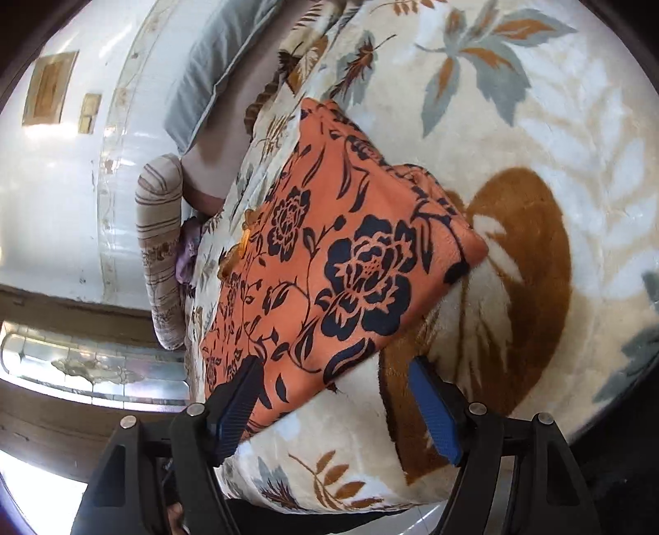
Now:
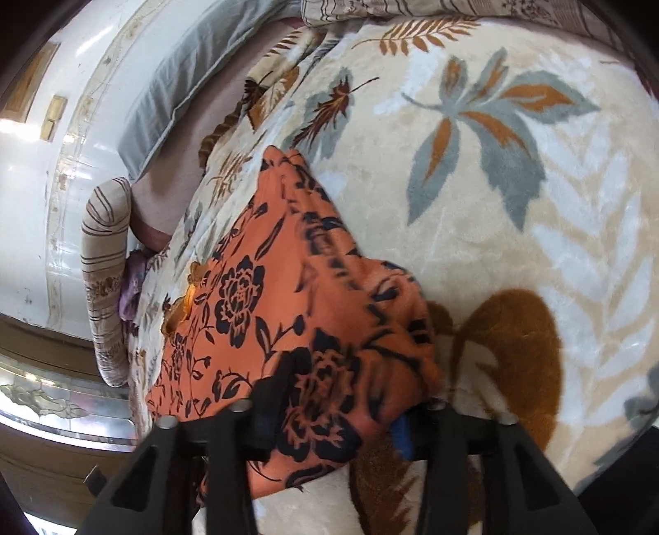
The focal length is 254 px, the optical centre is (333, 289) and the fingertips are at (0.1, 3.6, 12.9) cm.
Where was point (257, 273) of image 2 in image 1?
[304, 196]
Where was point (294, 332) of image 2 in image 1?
[334, 229]
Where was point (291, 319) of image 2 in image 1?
[333, 220]
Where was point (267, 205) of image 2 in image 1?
[311, 145]
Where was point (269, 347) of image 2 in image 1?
[314, 247]
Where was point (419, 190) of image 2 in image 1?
[430, 111]
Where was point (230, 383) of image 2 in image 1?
[279, 293]
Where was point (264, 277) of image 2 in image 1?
[310, 197]
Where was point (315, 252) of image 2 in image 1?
[364, 157]
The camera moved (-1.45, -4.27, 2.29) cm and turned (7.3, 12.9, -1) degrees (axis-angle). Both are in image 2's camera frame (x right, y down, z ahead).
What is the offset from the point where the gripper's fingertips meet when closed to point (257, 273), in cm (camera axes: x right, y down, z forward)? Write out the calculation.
In image 1: (304, 196)
Lens distortion: too large to triangulate
Depth by eye ≈ 18.3 cm
Right of the camera ≈ -5.7 cm
Down from the camera ≈ -1.2 cm
From the fingertips = (right, down, depth) − fingertips = (-5.7, -1.2, 18.3) − (0.1, 3.6, 12.9) = (-5.8, -4.8, 5.4) cm
Between the fingers? no
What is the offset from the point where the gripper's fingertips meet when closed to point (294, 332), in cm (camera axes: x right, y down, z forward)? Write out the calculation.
In image 1: (334, 229)
Lens distortion: small
Corrected for the turn = (334, 229) rotated by (-7.3, -12.9, 1) degrees = (277, 261)
Disparity in y = 261 − 332 = -71 px
Pixels from centre = 261 − 289 = -28 px
Depth = (focal length × move down − pixels from centre × move ahead) / disparity = (254 × (-4.27) − (-28) × 2.29) / (-71) = (-1084.58 − (-64.12)) / (-71) = -1020.46 / (-71) = 14.4 cm
Right of the camera = (x − centre x) × depth / focal length = (294 − 333) × 14.4 / 254 = -2.2 cm
Down from the camera = (y − centre y) × depth / focal length = (332 − 289) × 14.4 / 254 = 2.4 cm
From the fingertips = (right, down, depth) − fingertips = (-2.2, 2.4, 14.4) − (0.1, 3.6, 12.9) = (-2.3, -1.2, 1.5) cm
Between the fingers? no
